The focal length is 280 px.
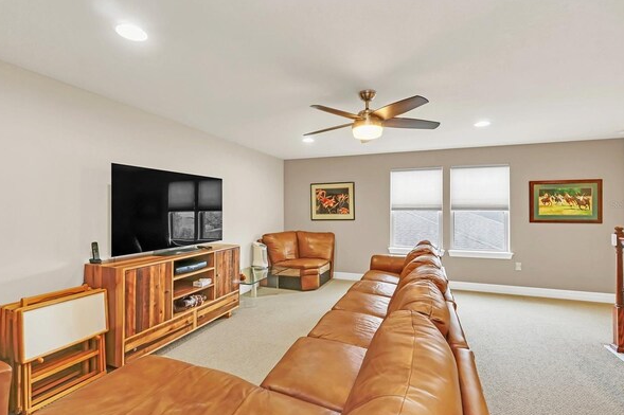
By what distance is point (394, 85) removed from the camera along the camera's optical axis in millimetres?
2408

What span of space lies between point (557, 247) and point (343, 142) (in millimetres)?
3784

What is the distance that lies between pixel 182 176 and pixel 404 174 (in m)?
3.91

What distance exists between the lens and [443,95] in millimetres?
2636

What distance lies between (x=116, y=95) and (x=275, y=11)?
206 cm

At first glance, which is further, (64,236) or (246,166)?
(246,166)

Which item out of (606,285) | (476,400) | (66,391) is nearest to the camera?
(476,400)

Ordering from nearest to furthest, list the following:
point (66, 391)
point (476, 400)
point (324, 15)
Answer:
1. point (476, 400)
2. point (324, 15)
3. point (66, 391)

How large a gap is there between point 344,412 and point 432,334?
47 cm

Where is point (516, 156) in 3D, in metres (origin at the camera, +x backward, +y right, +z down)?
(-4.68, 3.37, -0.85)

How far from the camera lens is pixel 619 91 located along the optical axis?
2.52 m

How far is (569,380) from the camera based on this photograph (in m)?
2.36

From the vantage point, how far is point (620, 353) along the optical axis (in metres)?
2.76

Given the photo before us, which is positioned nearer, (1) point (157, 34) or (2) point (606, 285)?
(1) point (157, 34)

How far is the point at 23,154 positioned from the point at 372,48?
107 inches

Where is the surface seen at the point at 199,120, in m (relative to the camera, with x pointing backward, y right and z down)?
(-3.40, -1.37, -1.07)

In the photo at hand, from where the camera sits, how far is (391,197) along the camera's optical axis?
547 centimetres

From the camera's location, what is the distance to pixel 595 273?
4.37 m

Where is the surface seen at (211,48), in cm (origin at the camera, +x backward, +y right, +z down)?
(-186, -67, -106)

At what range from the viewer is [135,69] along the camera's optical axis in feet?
7.04

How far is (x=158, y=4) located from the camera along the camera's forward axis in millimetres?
1444

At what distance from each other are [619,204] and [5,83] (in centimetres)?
723

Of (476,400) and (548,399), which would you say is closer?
(476,400)
